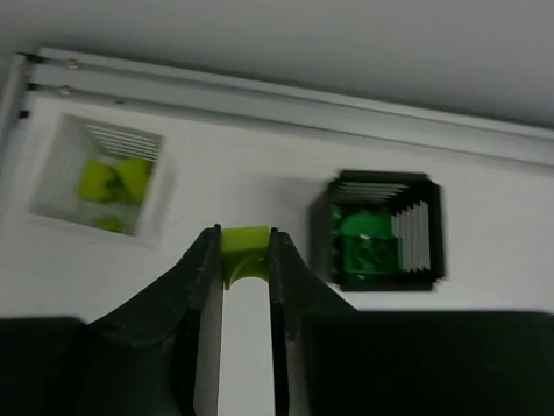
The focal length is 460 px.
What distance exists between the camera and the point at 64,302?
0.391 m

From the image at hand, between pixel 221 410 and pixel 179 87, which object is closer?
pixel 221 410

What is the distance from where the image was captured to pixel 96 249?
15.82 inches

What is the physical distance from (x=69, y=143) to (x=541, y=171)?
0.449 metres

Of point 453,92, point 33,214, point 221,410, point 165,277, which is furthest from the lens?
point 453,92

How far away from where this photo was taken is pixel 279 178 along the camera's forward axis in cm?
43.2

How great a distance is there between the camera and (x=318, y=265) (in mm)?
362

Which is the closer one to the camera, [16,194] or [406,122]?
[16,194]

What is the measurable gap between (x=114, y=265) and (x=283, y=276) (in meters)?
0.335

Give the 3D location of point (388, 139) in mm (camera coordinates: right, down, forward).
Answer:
(114, -71, 465)

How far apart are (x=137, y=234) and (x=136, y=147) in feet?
0.307

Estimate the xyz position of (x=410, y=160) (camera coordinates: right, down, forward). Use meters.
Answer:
(0.131, -0.047, 0.449)

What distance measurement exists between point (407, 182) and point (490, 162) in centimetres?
17.9

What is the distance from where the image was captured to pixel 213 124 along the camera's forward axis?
17.16 inches

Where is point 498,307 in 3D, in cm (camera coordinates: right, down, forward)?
(20.6, 9.1, 43.0)

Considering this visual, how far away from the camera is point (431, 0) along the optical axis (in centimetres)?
34.0

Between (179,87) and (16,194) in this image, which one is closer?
(16,194)

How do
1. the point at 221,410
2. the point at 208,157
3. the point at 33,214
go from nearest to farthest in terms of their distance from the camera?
1. the point at 33,214
2. the point at 221,410
3. the point at 208,157

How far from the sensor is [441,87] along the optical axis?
458 millimetres

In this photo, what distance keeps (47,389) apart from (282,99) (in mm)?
447

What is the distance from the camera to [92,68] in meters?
0.455

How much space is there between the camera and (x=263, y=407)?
0.393m
